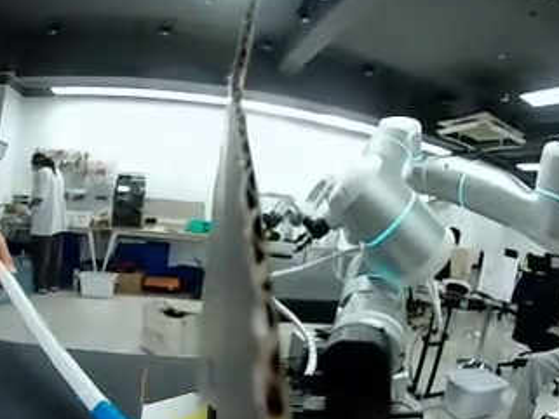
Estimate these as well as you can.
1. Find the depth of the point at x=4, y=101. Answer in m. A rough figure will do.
Roughly 3.58 meters.
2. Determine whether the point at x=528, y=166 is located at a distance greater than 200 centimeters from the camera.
yes
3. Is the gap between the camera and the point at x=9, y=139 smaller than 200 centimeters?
no
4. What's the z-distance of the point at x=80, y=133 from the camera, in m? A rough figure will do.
It's 4.40 meters away.
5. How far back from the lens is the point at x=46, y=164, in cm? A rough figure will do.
Somewhere near 347 centimeters.
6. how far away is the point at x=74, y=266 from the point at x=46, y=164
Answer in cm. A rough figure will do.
Estimated: 130 centimeters.
